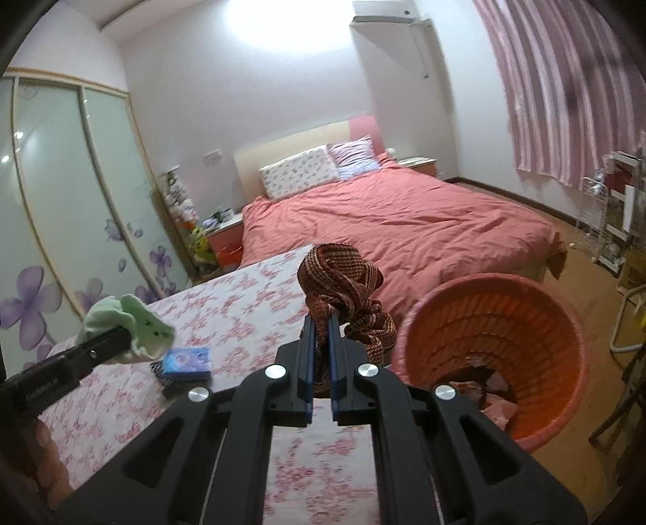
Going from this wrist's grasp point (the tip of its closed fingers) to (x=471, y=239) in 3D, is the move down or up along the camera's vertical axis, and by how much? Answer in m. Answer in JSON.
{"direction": "up", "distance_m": 0.133}

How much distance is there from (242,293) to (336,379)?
0.440 metres

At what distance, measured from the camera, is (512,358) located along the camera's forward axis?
0.335 meters

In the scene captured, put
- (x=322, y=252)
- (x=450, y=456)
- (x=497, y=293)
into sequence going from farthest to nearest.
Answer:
(x=497, y=293)
(x=322, y=252)
(x=450, y=456)

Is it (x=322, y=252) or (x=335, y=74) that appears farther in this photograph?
(x=335, y=74)

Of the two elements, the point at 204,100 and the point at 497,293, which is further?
the point at 204,100

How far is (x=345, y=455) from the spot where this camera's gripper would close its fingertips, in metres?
0.154

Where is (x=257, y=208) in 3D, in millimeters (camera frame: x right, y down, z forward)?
(-550, -474, 2047)

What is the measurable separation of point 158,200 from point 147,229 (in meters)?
0.446

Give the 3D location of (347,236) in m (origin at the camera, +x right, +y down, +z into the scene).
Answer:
(0.122, -0.129, 1.178)

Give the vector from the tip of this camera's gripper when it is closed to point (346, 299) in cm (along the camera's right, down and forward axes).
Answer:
(1.1, -1.8, -0.5)

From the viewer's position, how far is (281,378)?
73 mm

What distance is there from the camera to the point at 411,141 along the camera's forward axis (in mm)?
2499

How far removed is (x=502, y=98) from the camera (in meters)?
1.564

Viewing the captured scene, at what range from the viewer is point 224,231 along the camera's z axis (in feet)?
7.048

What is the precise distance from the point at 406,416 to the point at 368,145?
2.587 meters

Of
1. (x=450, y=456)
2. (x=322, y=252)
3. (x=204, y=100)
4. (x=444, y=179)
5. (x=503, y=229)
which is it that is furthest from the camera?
(x=444, y=179)

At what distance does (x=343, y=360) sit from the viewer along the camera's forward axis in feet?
0.281

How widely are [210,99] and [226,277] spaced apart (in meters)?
2.299

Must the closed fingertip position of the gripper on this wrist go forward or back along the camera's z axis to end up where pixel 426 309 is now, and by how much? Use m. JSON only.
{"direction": "forward", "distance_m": 0.207}

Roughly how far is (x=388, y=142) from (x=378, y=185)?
1031mm

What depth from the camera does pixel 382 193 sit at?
1.650 m

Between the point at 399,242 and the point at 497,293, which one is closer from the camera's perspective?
the point at 497,293

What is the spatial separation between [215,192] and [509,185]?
10.355 feet

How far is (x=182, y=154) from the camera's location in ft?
6.755

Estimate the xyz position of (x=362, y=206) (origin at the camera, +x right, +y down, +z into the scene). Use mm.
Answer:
(263, -368, 1540)

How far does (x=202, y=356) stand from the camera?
0.317 m
